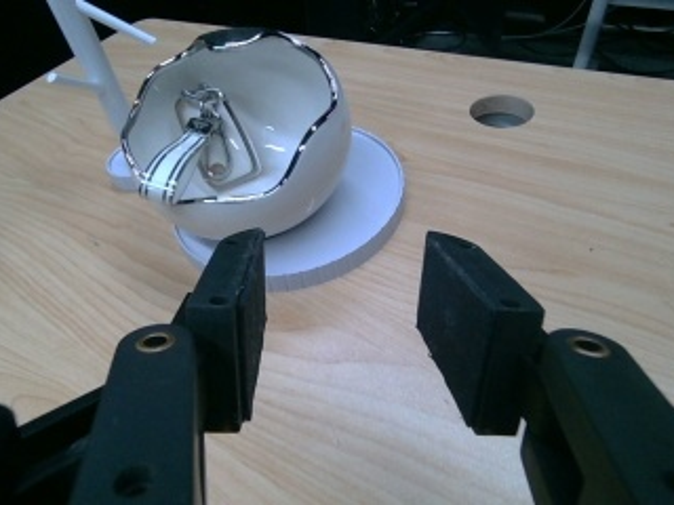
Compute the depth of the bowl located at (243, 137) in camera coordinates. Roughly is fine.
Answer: 31 centimeters
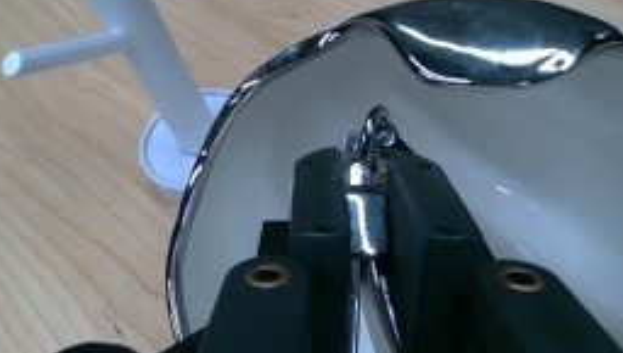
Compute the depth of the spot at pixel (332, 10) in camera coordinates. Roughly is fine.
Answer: 30 centimeters
